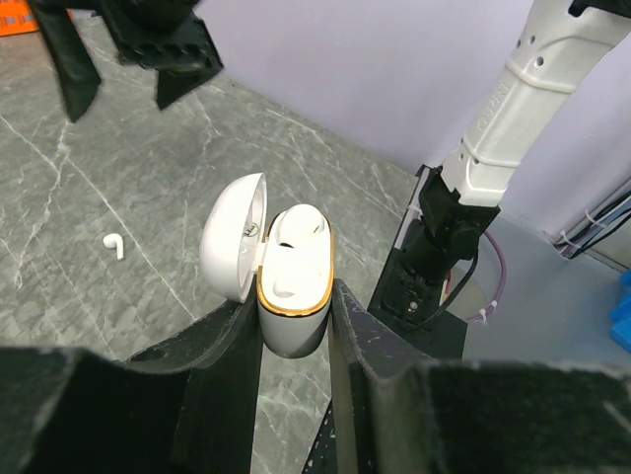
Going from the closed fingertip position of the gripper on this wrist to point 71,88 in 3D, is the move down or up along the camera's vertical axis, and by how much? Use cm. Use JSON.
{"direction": "up", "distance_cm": 12.3}

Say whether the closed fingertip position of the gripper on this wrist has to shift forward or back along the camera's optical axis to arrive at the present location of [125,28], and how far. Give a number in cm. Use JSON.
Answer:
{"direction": "forward", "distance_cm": 11.9}

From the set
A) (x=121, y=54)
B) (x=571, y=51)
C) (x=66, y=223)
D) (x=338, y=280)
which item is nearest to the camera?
(x=338, y=280)

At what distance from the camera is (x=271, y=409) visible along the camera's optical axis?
34.8 centimetres

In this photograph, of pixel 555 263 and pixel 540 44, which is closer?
pixel 540 44

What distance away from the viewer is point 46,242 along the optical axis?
0.39 meters

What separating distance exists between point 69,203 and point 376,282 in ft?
1.23

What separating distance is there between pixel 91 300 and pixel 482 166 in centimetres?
40.0

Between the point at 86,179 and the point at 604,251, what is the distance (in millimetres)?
869

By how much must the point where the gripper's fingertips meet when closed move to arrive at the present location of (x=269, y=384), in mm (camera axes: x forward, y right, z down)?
(213, -36, 119)

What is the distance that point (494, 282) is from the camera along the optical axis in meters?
0.57

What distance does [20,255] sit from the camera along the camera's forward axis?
0.37 m

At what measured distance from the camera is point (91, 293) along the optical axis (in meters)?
0.37

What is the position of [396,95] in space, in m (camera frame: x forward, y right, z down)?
(0.696, 0.149, -0.260)

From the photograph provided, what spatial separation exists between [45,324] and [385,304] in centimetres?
34.7

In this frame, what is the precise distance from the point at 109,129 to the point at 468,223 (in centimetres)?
48.9

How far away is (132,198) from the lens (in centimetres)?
46.4

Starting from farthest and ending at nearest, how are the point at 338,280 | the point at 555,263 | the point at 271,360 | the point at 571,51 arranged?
the point at 555,263 > the point at 271,360 > the point at 571,51 > the point at 338,280

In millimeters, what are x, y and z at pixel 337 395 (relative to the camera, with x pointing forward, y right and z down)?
(99, 6, 40)

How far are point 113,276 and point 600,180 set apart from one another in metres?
0.74

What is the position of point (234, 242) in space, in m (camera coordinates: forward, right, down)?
(0.105, -0.022, 0.001)

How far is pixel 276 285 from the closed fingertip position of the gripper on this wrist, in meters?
0.04

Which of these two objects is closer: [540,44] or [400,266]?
[540,44]

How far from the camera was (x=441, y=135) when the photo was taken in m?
0.71

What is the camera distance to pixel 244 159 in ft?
1.93

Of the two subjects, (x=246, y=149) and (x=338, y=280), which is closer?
(x=338, y=280)

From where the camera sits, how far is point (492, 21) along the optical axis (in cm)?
57.9
